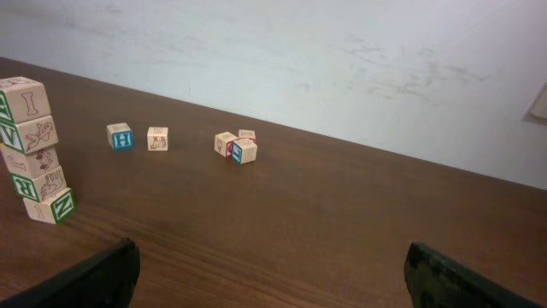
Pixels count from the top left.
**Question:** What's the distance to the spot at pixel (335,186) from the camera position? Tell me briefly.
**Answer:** Around 45.2 cm.

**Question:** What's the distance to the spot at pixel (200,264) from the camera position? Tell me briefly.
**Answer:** Around 28.8 cm.

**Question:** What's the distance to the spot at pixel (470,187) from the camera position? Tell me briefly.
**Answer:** Around 52.1 cm.

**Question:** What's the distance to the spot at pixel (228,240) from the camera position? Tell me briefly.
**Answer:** Around 32.1 cm.

